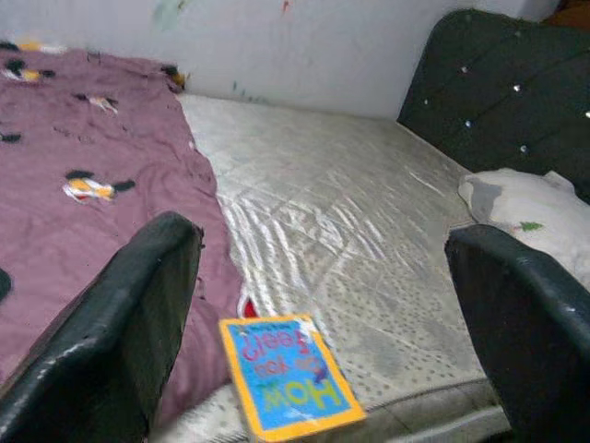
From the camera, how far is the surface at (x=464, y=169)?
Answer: 150.8 cm
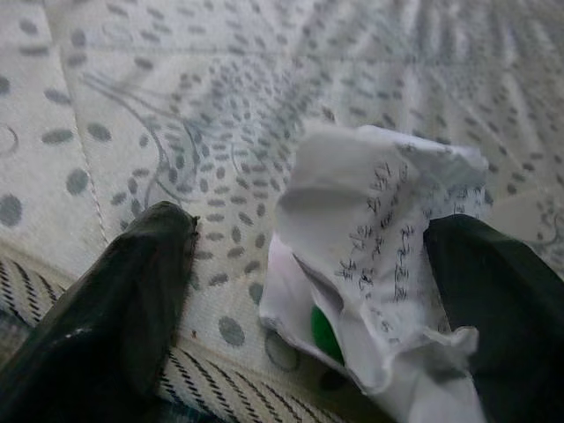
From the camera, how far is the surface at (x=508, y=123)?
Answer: 21.0 cm
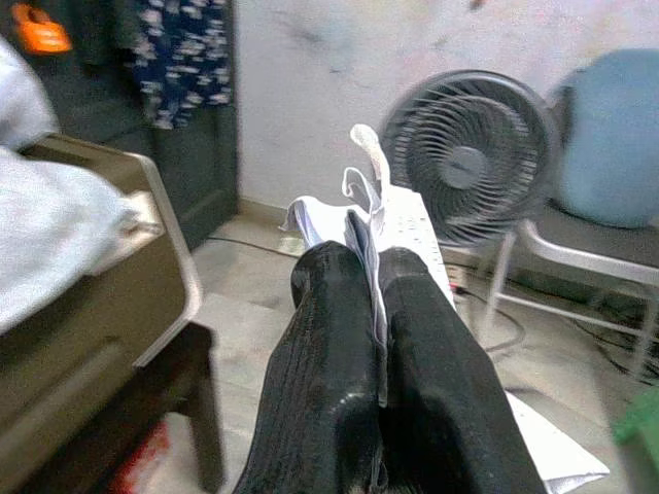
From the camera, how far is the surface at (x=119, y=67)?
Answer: 96.3 cm
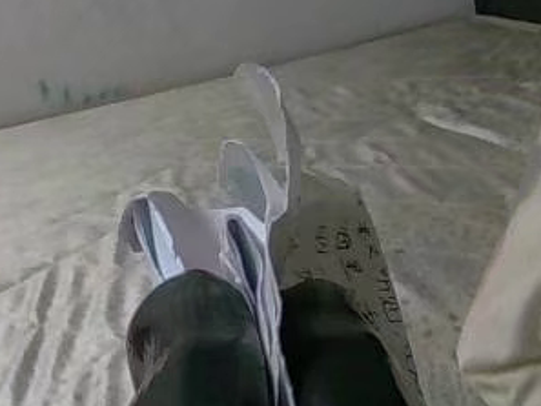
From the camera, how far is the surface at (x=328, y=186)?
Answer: 13.4 cm
